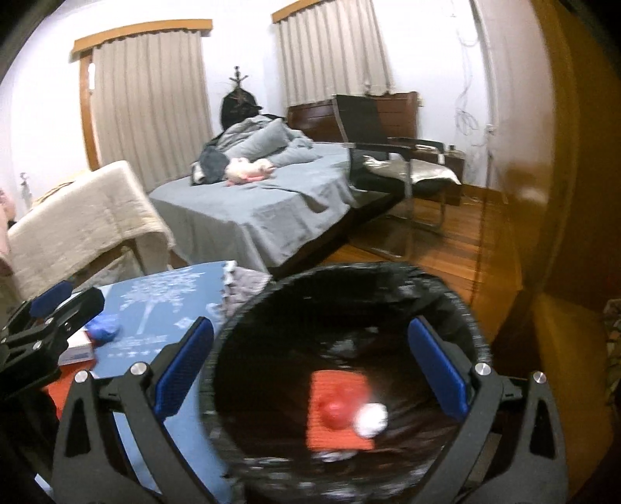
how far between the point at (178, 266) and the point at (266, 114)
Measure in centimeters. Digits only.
137.0
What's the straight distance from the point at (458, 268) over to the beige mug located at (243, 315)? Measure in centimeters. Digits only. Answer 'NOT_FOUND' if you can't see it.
NOT_FOUND
